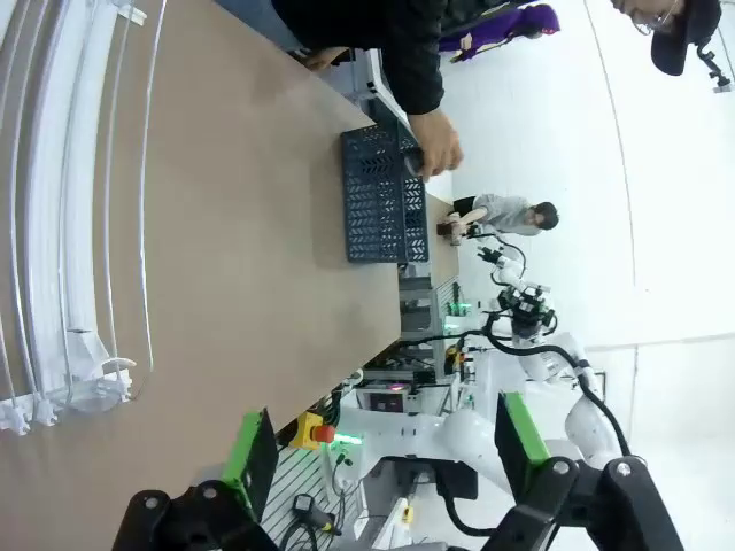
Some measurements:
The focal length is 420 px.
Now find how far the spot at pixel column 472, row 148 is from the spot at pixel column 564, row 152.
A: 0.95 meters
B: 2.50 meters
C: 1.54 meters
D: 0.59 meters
A

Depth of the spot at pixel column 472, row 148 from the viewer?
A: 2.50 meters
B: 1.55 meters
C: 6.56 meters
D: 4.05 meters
D

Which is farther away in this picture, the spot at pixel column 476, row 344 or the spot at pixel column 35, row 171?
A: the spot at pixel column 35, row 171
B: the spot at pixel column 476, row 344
B

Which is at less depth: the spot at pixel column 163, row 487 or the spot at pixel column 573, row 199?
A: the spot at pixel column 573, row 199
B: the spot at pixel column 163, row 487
B

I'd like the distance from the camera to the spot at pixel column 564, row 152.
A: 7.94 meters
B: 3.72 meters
B

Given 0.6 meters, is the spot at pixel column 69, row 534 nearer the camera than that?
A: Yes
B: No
A

